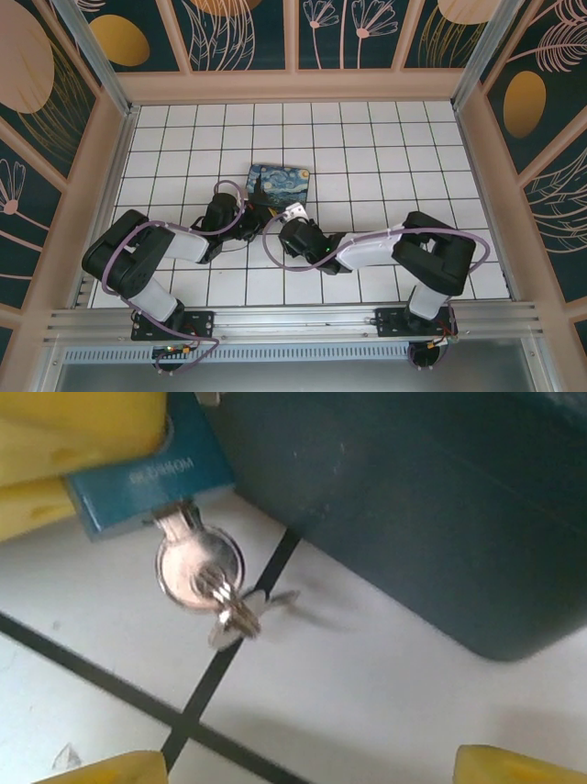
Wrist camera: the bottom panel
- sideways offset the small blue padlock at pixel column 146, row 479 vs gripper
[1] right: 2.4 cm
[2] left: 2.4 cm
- 2
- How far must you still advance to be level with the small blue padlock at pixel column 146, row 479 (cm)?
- 0.8 cm
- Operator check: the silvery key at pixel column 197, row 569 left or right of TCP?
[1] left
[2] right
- 1
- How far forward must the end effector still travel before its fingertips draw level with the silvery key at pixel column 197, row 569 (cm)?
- 0.6 cm
